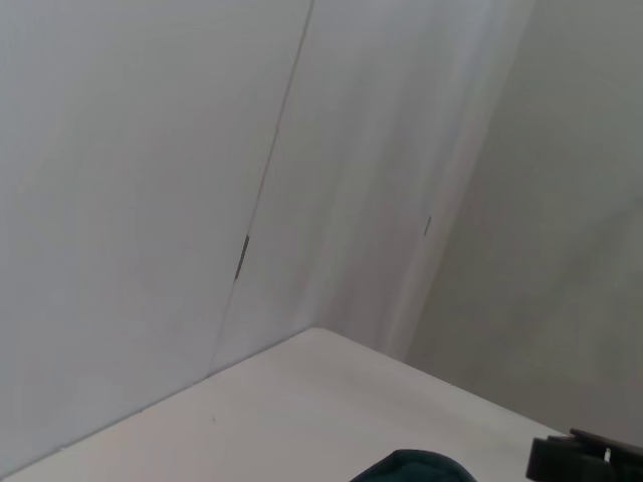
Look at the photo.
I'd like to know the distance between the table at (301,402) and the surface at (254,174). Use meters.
As the crow flies, the table at (301,402) to the surface at (254,174) is 0.241 metres.

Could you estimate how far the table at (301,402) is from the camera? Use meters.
Relative to the camera, the table at (301,402) sits at a depth of 0.618 metres.

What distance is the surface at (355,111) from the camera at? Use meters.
The surface at (355,111) sits 0.681 metres from the camera.

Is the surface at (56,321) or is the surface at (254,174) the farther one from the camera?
For the surface at (56,321) versus the surface at (254,174), the deeper object is the surface at (254,174).

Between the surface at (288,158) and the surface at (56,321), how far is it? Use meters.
Taking depth into account, the surface at (56,321) and the surface at (288,158) are 0.272 metres apart.

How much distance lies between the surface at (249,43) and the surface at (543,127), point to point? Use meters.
The straight-line distance between the surface at (249,43) and the surface at (543,127) is 1.257 metres.

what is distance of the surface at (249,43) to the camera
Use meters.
From where the picture was taken, the surface at (249,43) is about 0.451 metres away.

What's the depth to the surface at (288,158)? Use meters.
The surface at (288,158) sits 0.576 metres from the camera.

